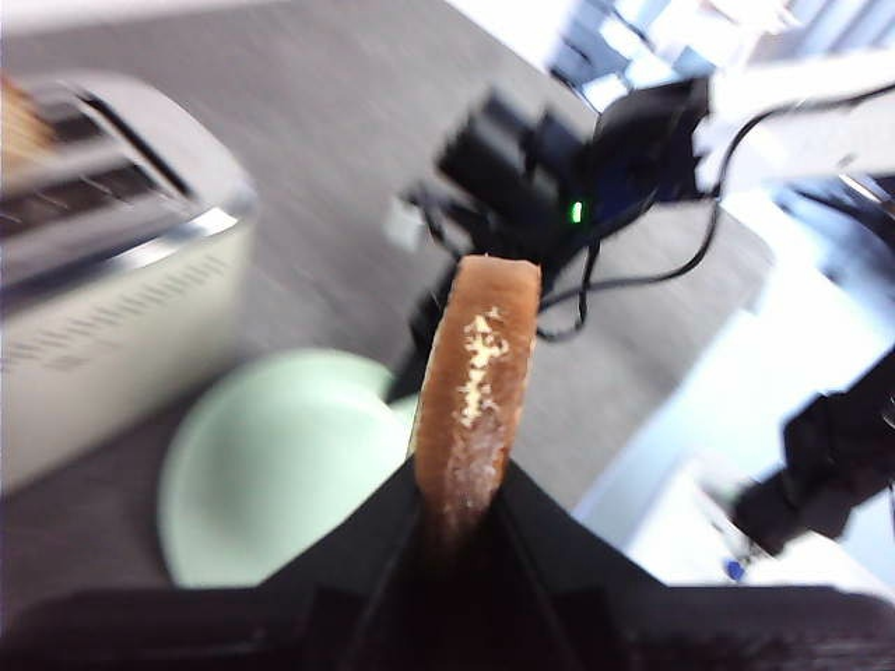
Tip to tip, the bread measures about 5cm.
